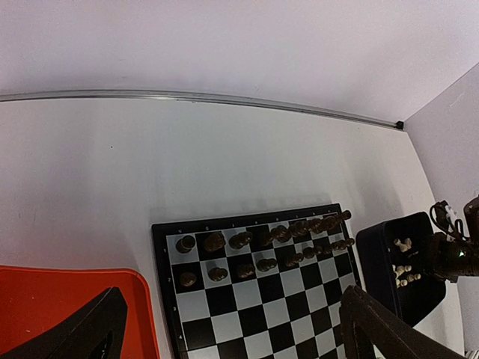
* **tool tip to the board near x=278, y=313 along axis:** 0.112 m
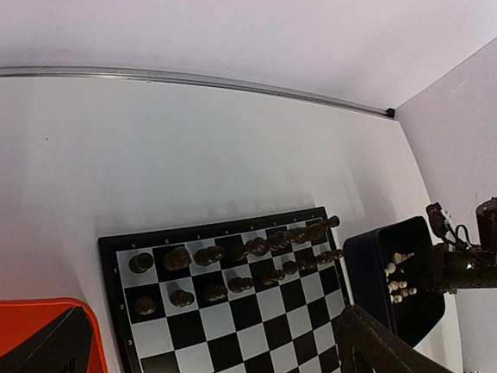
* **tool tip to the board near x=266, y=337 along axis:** 0.109 m
